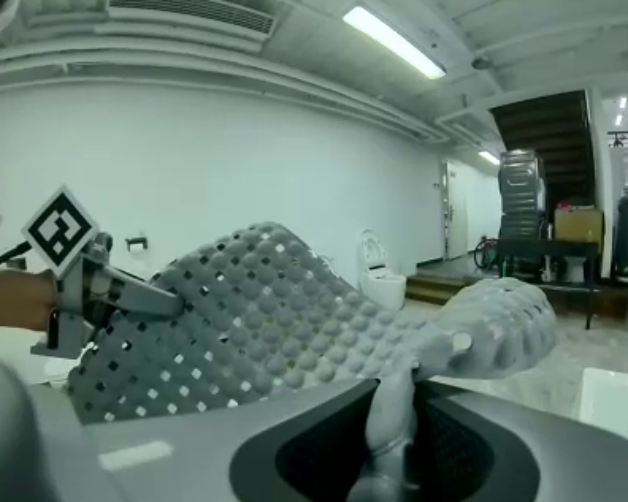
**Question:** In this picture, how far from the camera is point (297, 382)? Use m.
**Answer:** Roughly 0.261 metres.

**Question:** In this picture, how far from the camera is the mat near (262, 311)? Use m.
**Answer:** Roughly 0.302 metres.

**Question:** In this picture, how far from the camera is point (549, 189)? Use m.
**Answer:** Roughly 2.592 metres.

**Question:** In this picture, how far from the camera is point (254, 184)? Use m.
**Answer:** Roughly 2.344 metres.

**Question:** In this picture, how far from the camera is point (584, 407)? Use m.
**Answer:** Roughly 0.242 metres.

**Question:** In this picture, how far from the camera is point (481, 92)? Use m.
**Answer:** Roughly 2.224 metres.

